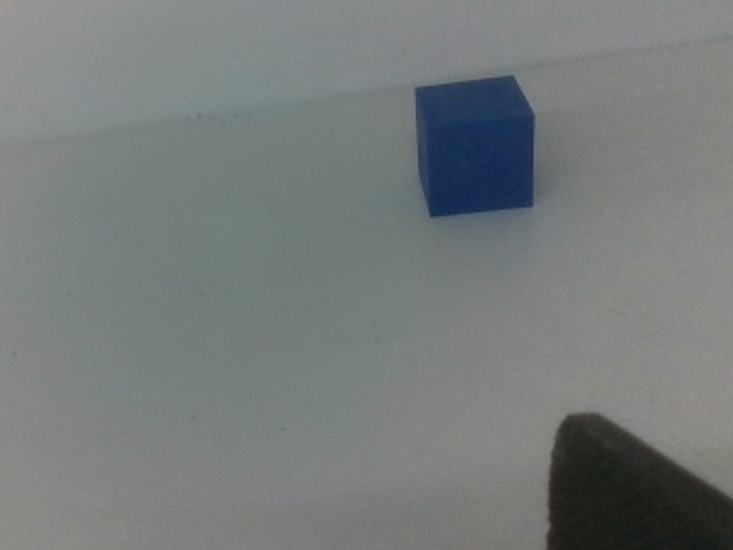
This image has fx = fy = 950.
### What's the minimum gripper opening that fits around the blue cube?
(A) 2 inches
(B) 4 inches
A

### From the camera, how far is the blue cube?
(A) 18 inches
(B) 30 inches
A

